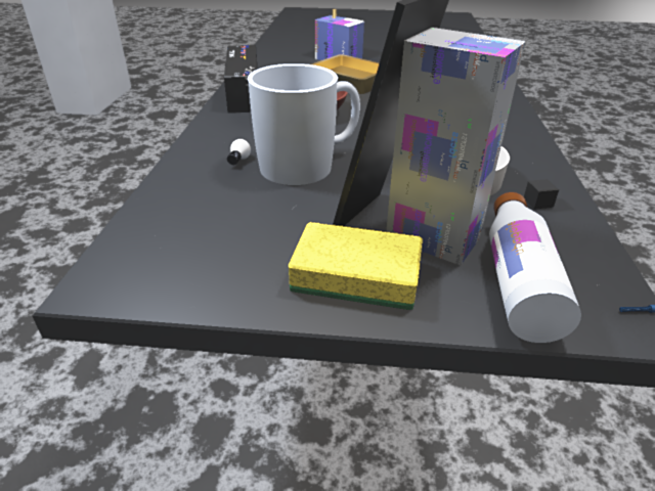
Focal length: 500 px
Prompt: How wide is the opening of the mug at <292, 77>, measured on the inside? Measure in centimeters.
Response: 8.8

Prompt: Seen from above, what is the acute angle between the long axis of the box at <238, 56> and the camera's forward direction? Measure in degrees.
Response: 8

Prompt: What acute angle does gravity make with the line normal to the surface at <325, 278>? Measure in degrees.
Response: 89

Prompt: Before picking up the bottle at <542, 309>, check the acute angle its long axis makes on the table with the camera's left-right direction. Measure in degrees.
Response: 82

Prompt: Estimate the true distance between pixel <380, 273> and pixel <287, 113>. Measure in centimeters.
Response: 21.4

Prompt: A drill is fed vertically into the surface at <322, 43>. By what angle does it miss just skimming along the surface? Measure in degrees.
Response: 0

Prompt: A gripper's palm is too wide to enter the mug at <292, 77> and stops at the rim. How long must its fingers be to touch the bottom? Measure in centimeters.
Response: 10.6

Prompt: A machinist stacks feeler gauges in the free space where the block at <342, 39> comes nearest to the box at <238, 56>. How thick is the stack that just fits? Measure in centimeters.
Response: 15.1

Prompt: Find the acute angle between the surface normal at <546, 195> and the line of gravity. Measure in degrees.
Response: 88

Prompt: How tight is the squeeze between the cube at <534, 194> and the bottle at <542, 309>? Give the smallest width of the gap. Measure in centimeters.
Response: 4.4

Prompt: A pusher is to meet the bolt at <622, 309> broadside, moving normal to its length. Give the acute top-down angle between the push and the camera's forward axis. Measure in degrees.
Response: 2

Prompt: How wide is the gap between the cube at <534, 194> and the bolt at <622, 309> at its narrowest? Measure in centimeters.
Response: 15.6

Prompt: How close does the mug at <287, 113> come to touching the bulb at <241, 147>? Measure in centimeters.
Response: 1.6

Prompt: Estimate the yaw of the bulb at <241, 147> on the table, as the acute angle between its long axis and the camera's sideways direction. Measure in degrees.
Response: 78

